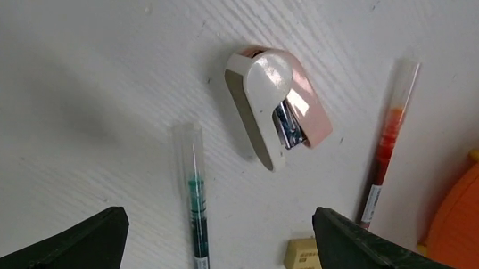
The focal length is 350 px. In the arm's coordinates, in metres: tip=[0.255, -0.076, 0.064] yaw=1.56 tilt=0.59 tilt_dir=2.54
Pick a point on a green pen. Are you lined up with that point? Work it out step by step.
Green pen: at (192, 143)
Where the gripper would land: (190, 170)
Error right in the picture ≈ 0.002 m
Error up in the picture ≈ 0.015 m
Picture right, in the arm's axes = (cos(yaw), sin(yaw)) = (cos(1.56), sin(1.56)) = (0.011, 1.000)
Picture up, in the arm's axes = (-sin(yaw), cos(yaw)) = (-1.000, 0.011)
Move = error right × picture right + error up × picture up = 0.002 × (0.011, 1.000) + 0.015 × (-1.000, 0.011) = (-0.015, 0.002) m
Goal = tip + move = (0.255, -0.076) + (-0.015, 0.002) = (0.240, -0.074) m
Distance to move = √((-0.015)² + 0.002²) = 0.015 m
Lined up (within 0.02 m)? 0.015 < 0.02, so yes
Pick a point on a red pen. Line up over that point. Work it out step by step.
Red pen: at (408, 69)
Where the gripper would land: (190, 170)
Error right in the picture ≈ 0.142 m
Error up in the picture ≈ 0.049 m
Picture right, in the arm's axes = (cos(yaw), sin(yaw)) = (cos(1.56), sin(1.56)) = (0.011, 1.000)
Picture up, in the arm's axes = (-sin(yaw), cos(yaw)) = (-1.000, 0.011)
Move = error right × picture right + error up × picture up = 0.142 × (0.011, 1.000) + 0.049 × (-1.000, 0.011) = (-0.047, 0.143) m
Goal = tip + move = (0.255, -0.076) + (-0.047, 0.143) = (0.208, 0.067) m
Distance to move = √((-0.047)² + 0.143²) = 0.151 m
Lined up before moving (within 0.02 m)? 0.151 ≥ 0.02, so no
